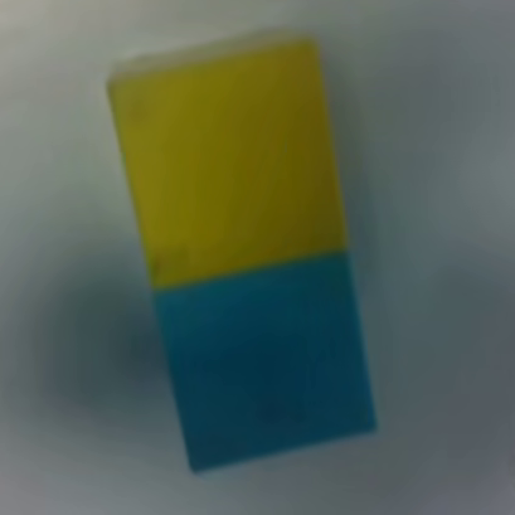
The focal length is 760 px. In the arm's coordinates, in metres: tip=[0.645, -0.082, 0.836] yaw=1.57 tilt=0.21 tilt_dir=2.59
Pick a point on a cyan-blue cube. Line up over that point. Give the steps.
Cyan-blue cube: pixel (263, 356)
Where the gripper would land: (195, 322)
Gap right in the picture ~ 0.014 m
Gap up in the picture ~ -0.008 m
Picture right, in the arm's axes = (cos(yaw), sin(yaw)) = (cos(1.57), sin(1.57)) = (0.001, 1.000)
Picture up, in the arm's axes = (-sin(yaw), cos(yaw)) = (-1.000, 0.001)
Move = gap right * picture right + gap up * picture up = 0.014 * (0.001, 1.000) + (-0.008) * (-1.000, 0.001) = (0.008, 0.014) m
Goal = tip + move = (0.645, -0.082) + (0.008, 0.014) = (0.653, -0.068) m
Distance to move = sqrt(0.008**2 + 0.014**2) = 0.016 m
Already lined up (within 0.02 m)? 0.016 < 0.02, so yes
